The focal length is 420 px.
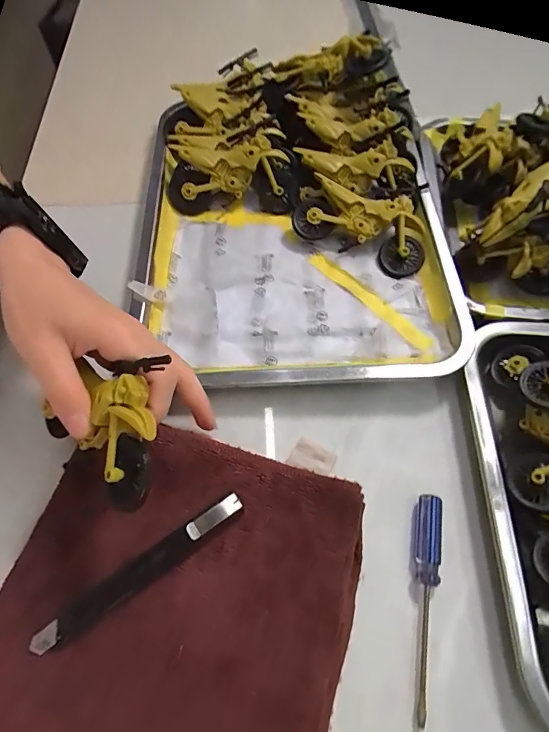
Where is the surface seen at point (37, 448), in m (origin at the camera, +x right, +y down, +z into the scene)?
(-0.172, 0.060, 0.305)

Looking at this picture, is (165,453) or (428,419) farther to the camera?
(428,419)

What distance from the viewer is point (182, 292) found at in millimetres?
351

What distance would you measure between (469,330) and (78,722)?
1.120 feet

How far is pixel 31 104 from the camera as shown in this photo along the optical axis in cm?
51.1

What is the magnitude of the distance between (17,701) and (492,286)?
0.425 metres

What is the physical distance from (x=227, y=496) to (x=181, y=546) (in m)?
0.039

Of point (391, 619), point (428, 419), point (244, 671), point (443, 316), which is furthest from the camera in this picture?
point (443, 316)

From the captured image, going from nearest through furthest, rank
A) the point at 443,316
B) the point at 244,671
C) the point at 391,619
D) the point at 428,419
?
the point at 244,671, the point at 391,619, the point at 428,419, the point at 443,316

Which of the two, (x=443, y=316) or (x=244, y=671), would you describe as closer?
(x=244, y=671)

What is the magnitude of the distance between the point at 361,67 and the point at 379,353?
253 mm

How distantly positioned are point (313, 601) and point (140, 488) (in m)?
0.117

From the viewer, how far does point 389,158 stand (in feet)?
1.198

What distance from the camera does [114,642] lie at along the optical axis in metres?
0.234

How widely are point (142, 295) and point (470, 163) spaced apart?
0.317 meters

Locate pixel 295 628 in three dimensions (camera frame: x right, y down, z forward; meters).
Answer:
(0.012, 0.146, 0.233)

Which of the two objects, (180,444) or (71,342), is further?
(180,444)

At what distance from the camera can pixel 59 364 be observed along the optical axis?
227 mm

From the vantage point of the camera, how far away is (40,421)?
0.312 m

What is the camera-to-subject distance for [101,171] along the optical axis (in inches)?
29.25

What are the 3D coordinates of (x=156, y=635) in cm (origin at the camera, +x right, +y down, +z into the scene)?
(-6.6, 15.2, 23.6)

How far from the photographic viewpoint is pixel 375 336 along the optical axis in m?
0.332

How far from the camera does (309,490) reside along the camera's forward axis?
0.874 feet
